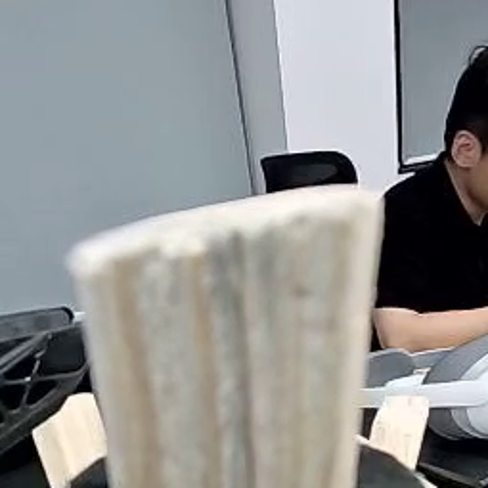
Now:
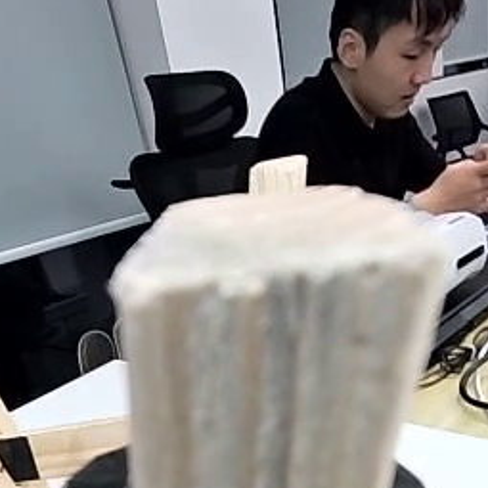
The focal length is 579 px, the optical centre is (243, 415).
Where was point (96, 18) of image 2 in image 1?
[224, 98]
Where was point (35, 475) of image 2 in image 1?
out of view
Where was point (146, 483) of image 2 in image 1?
on the gripper
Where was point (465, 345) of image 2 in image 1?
out of view
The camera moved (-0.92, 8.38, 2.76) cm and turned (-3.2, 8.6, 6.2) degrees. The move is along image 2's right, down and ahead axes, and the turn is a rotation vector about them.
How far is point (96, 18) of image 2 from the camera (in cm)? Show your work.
Match in image 1: (224, 98)
Lens distortion: small
With the camera's turn undone = (224, 98) rotated by (3.2, -8.6, -6.2) degrees = (96, 56)
Shift in y = 56 - 18 = 38 px
Pixels from centre = 56 - 415 = -359 px
Depth = (focal length * move down - pixels from centre * move ahead) / shift = (579 * 8.38 - (-359) * 2.76) / 38 = (4852.02 - (-990.84)) / 38 = 5842.86 / 38 = 153.8 cm
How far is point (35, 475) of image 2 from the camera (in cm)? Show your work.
Match in image 1: out of view, so can't triangulate
Depth by eye: about 22.4 cm
